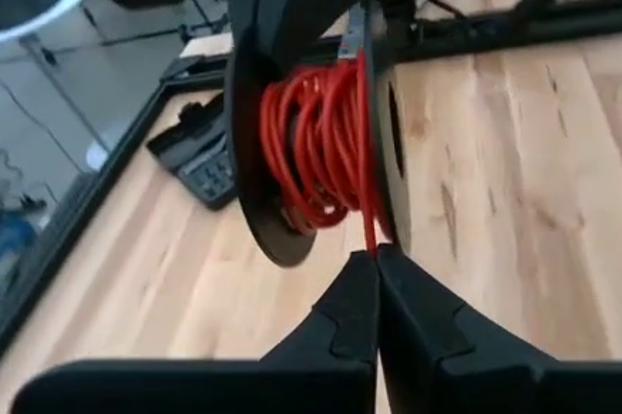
the round black reel at (251, 73) offset left or right of the gripper ... Left 3.1 centimetres
fingertips to the red coil ... 2.3 centimetres
jaw tips to the round black reel at (251, 73) forward along the tool axis ... 2.9 centimetres
